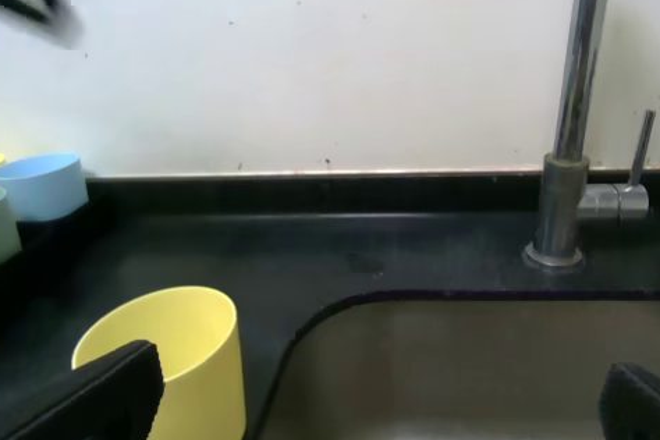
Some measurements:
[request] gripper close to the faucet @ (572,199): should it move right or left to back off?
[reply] left
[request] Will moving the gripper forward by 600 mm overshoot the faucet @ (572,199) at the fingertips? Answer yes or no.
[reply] Yes.
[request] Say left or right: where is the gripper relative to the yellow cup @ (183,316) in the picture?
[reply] right
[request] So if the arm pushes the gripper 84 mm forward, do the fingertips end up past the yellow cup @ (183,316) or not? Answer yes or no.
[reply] No.
